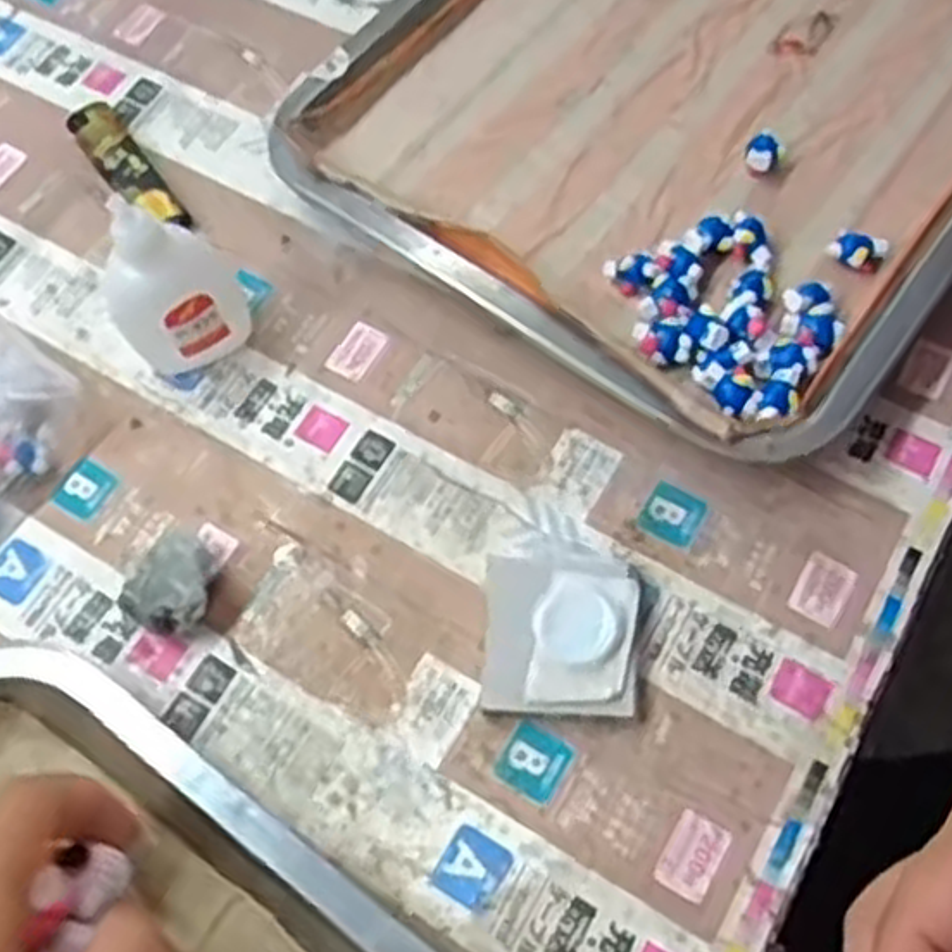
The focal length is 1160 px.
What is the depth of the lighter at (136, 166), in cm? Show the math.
Edge pixels: (93, 101), (183, 228)
Real size ≈ 6.7 cm
Size in the image = √((183 - 93)² + (228 - 101)²) = 156 px
Distance = focal length · real size / size in the image = 1160 · 6.7 / 156 = 49.8 cm
